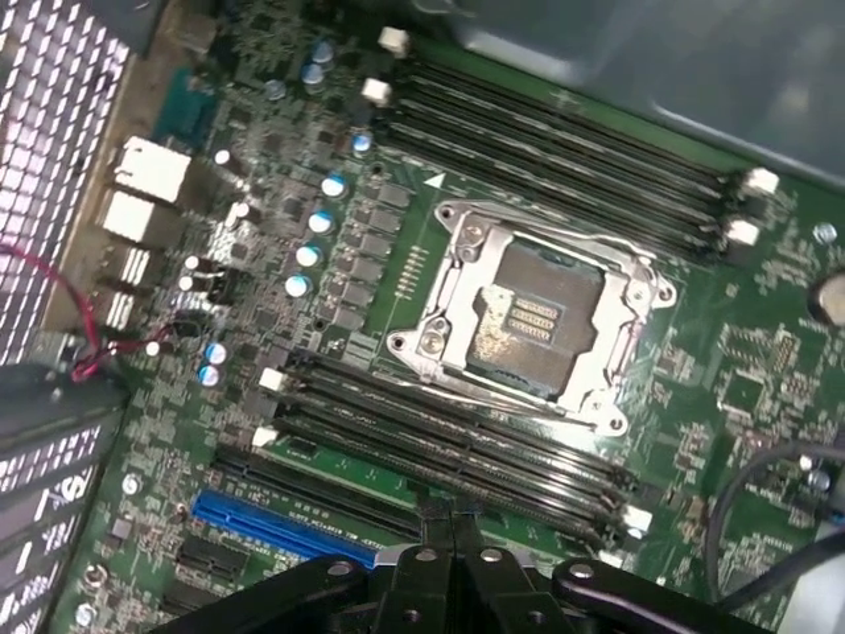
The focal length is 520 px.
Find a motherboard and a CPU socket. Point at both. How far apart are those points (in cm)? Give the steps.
Motherboard: at (450, 278), depth ≈ 20.5 cm
CPU socket: at (538, 307), depth ≈ 20.7 cm
Offset across the image ≈ 3.7 cm
Depth offset = 20.7 − 20.5 = 0.2 cm
Distance = √(offset across the image² + depth offset²) = √(3.7² + 0.2²) = 3.7 cm
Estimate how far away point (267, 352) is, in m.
0.210
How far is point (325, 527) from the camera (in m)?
0.213
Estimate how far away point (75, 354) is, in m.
0.188
